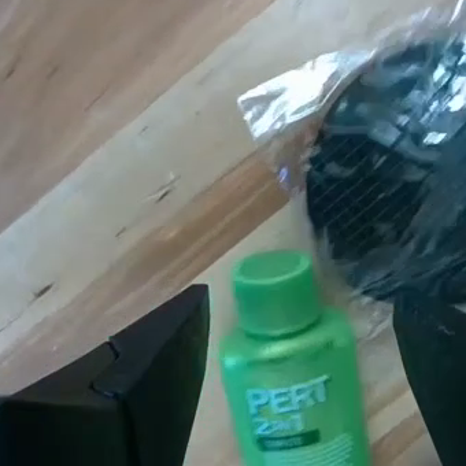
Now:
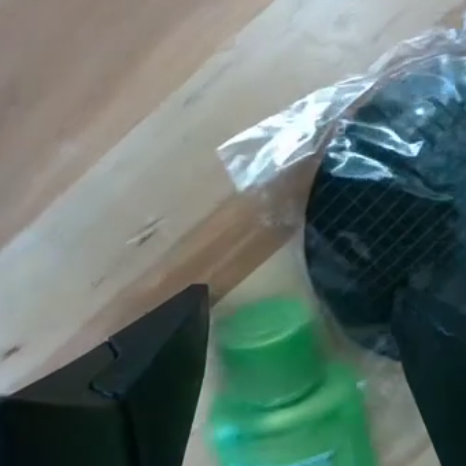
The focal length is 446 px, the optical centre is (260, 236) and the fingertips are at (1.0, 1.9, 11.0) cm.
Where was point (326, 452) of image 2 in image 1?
[323, 376]
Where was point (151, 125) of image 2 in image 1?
[170, 98]
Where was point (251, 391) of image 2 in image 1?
[259, 321]
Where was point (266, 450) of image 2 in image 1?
[271, 374]
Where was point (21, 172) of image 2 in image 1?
[59, 132]
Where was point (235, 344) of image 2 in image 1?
[246, 279]
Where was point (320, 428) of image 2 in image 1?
[318, 355]
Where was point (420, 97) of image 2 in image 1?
[412, 69]
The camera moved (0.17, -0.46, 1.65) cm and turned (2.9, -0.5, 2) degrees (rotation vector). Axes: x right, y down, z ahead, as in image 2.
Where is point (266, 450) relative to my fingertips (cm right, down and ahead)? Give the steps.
Match in image 1: (271, 374)
Lens distortion: small
Without the rotation = (271, 374) rotated by (-2.9, 0.5, -2) degrees = (280, 399)
Parallax in y = 399 − 450 = -51 px
Pixels from centre = 399 − 236 = 163 px
Depth = (focal length × move down − pixels from centre × move ahead) / parallax = (446 × (-0.46) − 163 × 1.65) / (-51) = (-205.16 − 268.95) / (-51) = -474.11 / (-51) = 9.3 cm
Right of the camera = (x − centre x) × depth / focal length = (266 − 260) × 9.3 / 446 = 0.1 cm
Down from the camera = (y − centre y) × depth / focal length = (450 − 236) × 9.3 / 446 = 4.5 cm
Offset = (right, down, depth) − fingertips = (0.1, 4.5, 9.3) − (1.0, 1.9, 11.0) = (-0.9, 2.6, -1.7) cm
Would closing now pinch that exact spot? no
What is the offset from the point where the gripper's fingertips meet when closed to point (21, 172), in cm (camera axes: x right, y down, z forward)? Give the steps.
Match in image 1: (59, 132)
Lens distortion: small
Without the rotation = (59, 132) rotated by (-2.9, 0.5, -2) degrees = (63, 163)
Parallax in x = 63 − 21 = 42 px
Pixels from centre = 63 − 260 = -197 px
Depth = (focal length × move right − pixels from centre × move ahead) / parallax = (446 × 0.17 − (-197) × 1.65) / 42 = (75.82 − (-325.05)) / 42 = 400.87 / 42 = 9.5 cm
Right of the camera = (x − centre x) × depth / focal length = (21 − 260) × 9.5 / 446 = -5.1 cm
Down from the camera = (y − centre y) × depth / focal length = (172 − 236) × 9.5 / 446 = -1.4 cm
Offset = (right, down, depth) − fingertips = (-5.1, -1.4, 9.5) − (1.0, 1.9, 11.0) = (-6.1, -3.3, -1.5) cm
Would closing now pinch that exact spot? no
